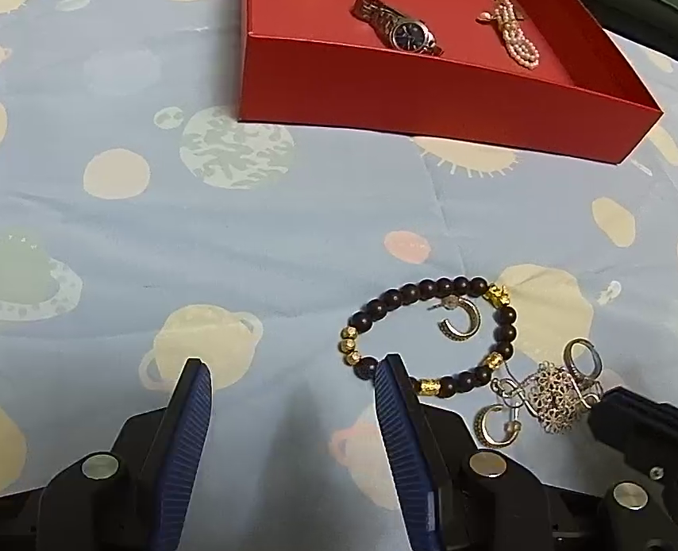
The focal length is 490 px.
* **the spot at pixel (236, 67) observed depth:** 23.8 centimeters
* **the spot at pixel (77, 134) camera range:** 19.5 centimeters
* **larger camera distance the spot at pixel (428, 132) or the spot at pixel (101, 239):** the spot at pixel (428, 132)
